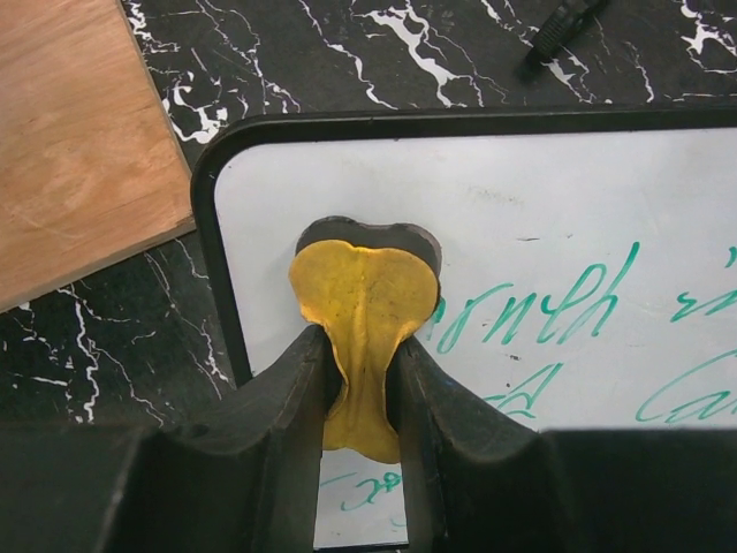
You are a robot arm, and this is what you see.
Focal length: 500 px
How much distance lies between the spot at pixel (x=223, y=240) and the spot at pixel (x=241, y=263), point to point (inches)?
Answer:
approx. 0.3 in
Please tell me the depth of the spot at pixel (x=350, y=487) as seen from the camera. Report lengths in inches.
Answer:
approx. 7.7 in
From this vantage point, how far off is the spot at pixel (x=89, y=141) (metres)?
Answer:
approx. 0.265 m
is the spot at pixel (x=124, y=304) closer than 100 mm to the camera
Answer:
nope
